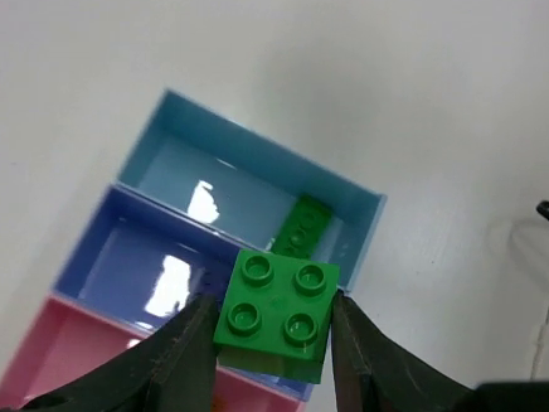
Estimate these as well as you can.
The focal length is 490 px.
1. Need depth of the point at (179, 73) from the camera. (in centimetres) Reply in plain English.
The estimated depth of the point at (179, 73) from the camera is 41.2 cm.
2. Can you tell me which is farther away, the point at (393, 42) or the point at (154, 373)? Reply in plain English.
Ranking the point at (393, 42) and the point at (154, 373) by depth, the farther comes out as the point at (393, 42).
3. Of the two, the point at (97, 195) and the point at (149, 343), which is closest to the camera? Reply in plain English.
Of the point at (149, 343) and the point at (97, 195), the one nearer the lens is the point at (149, 343).
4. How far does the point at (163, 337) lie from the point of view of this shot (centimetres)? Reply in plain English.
The camera's distance to the point at (163, 337) comes out to 10.6 cm.
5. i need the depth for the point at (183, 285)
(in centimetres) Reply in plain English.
In this image, the depth of the point at (183, 285) is roughly 36.4 cm.
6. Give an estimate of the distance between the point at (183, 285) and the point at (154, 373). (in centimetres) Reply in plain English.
Between the point at (183, 285) and the point at (154, 373), the distance is 28.3 cm.
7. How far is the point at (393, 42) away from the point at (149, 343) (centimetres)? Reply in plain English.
A straight line from the point at (393, 42) to the point at (149, 343) would be 42.6 cm long.
